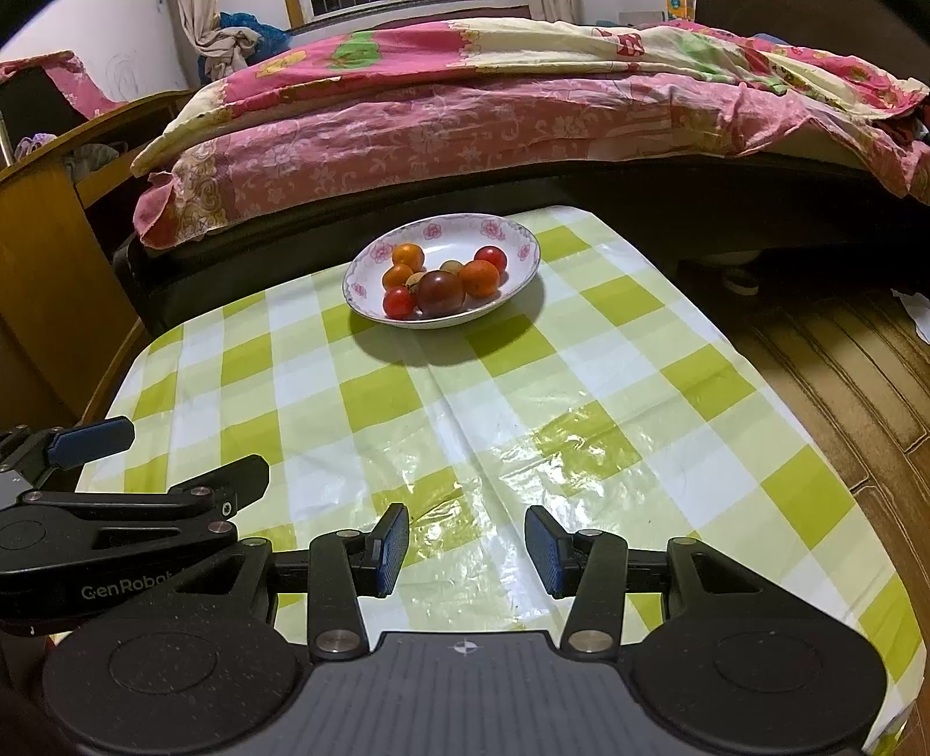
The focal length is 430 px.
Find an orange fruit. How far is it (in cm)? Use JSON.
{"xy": [479, 277], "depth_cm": 34.6}
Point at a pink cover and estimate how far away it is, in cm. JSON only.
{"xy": [428, 129], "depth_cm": 38.4}
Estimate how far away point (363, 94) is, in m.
0.378
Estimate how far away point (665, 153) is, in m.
0.436
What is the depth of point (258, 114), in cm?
36.4
